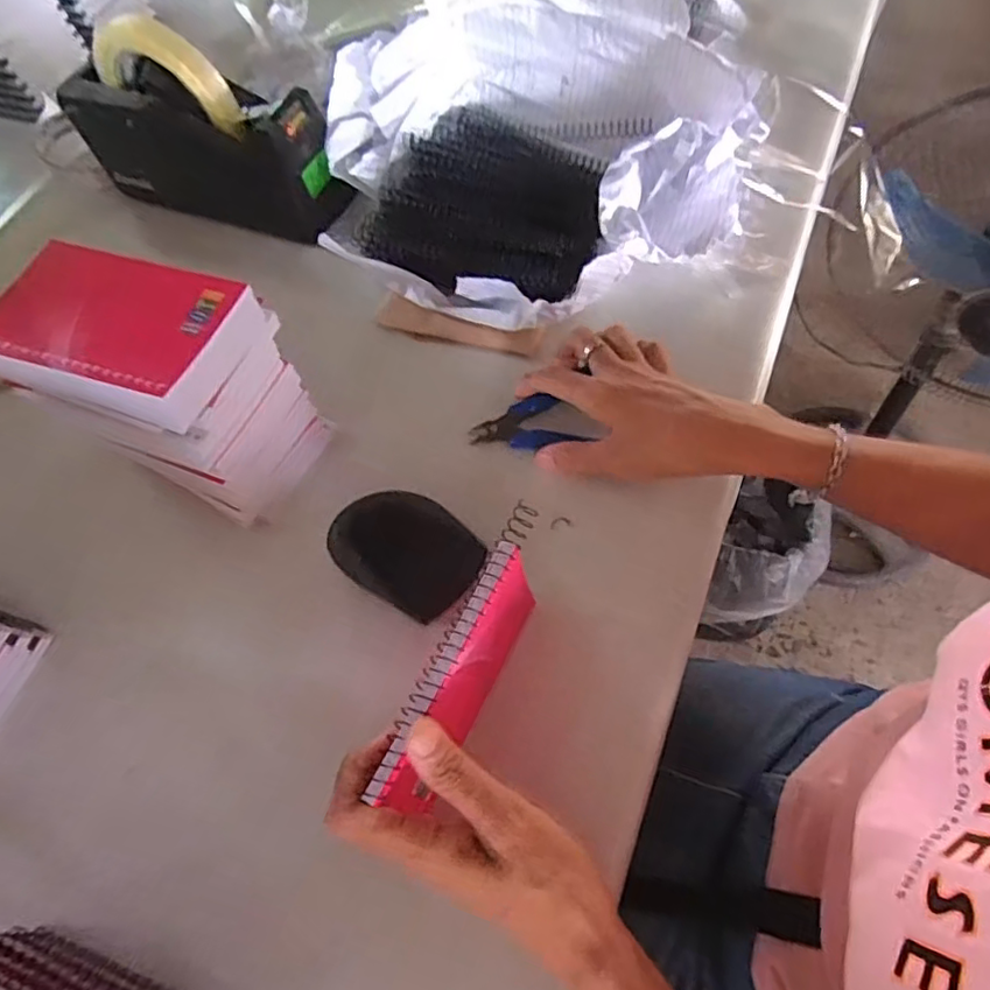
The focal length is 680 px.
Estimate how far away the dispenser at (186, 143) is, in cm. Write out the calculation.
Endpoints: (67, 79), (346, 210)
Real size ~ 24.3 cm
Size in the image = sqrt((346 - 67)**2 + (210 - 79)**2) = 308 px
Distance = focal length * real size / size in the image = 680 * 24.3 / 308 = 53.6 cm
